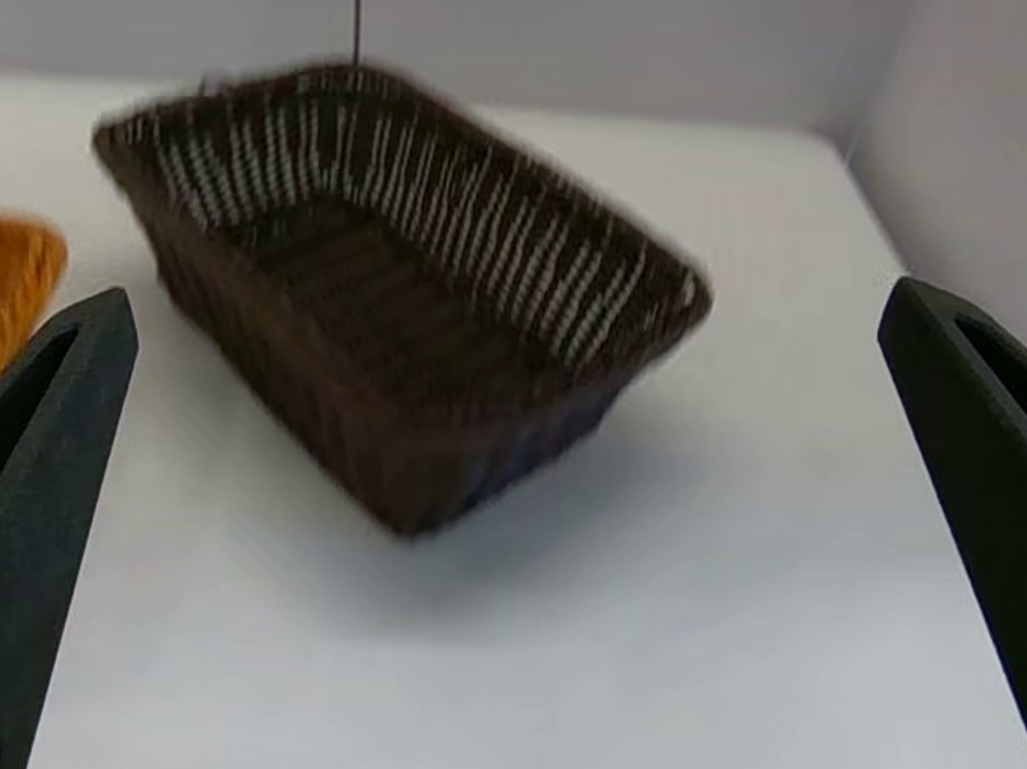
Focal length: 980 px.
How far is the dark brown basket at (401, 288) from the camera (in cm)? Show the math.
Physical size ≈ 18.9 cm
Edge pixels: (243, 379), (493, 132)
Apparent size = √((493 - 243)² + (379 - 132)²) = 351 px
Depth = focal length × physical size / apparent size = 980 × 18.9 / 351 = 52.8 cm
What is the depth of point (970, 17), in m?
0.614
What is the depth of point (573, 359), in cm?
50.6
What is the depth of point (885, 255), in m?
0.637
